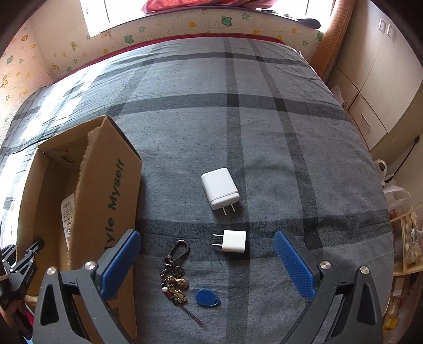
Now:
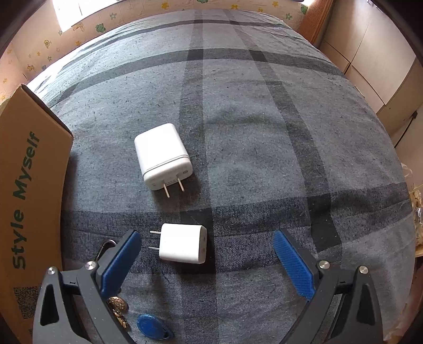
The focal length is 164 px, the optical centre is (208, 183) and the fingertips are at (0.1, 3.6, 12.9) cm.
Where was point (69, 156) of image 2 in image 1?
[140, 177]
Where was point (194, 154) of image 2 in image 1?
[239, 188]
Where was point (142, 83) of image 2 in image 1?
[194, 123]
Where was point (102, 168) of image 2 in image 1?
[172, 190]
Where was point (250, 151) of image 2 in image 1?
[272, 189]
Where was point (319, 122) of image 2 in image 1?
[318, 167]
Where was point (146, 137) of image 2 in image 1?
[211, 176]
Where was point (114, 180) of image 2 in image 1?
[184, 200]
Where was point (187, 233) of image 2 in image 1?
[239, 236]
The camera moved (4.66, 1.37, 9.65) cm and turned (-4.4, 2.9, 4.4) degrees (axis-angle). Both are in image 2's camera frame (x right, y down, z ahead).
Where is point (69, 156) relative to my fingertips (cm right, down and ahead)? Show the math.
In image 1: (140, 177)
Lens distortion: too large to triangulate
Depth by eye ≈ 14.4 cm
Right of the camera ≈ -17.1 cm
Down from the camera ≈ -3.3 cm
Offset = (right, down, depth) - fingertips = (-17.1, -3.3, 14.4) - (0.1, 3.6, 12.9) = (-17.2, -6.9, 1.5) cm
Between the fingers? no
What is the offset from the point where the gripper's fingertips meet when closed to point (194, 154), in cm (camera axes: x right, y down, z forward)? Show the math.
In image 1: (239, 188)
Lens distortion: small
With the camera's turn undone = (239, 188) rotated by (4.4, -2.9, -4.4) degrees = (230, 173)
Shift in x = 230 - 194 = 36 px
Pixels from centre = 230 - 208 = 22 px
Depth = (focal length · move right - pixels from centre · move ahead) / shift = (164 · 4.66 - 22 · 9.65) / 36 = (764.24 - 212.3) / 36 = 551.94 / 36 = 15.3 cm
Right of the camera = (x - centre x) · depth / focal length = (194 - 208) · 15.3 / 164 = -1.3 cm
Down from the camera = (y - centre y) · depth / focal length = (154 - 183) · 15.3 / 164 = -2.7 cm
Offset = (right, down, depth) - fingertips = (-1.3, -2.7, 15.3) - (0.1, 3.6, 12.9) = (-1.4, -6.3, 2.4) cm
Between the fingers? no
